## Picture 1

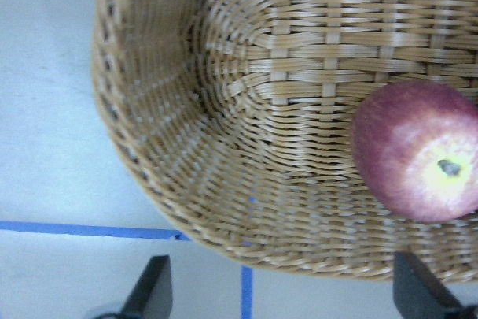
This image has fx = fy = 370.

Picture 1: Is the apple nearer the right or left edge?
Right
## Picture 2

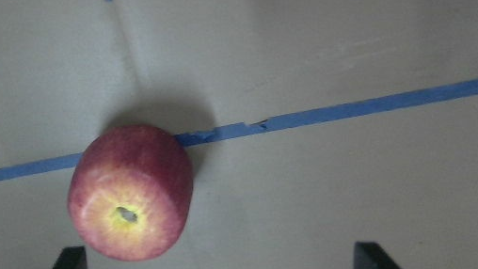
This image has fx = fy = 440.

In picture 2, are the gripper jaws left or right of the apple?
Right
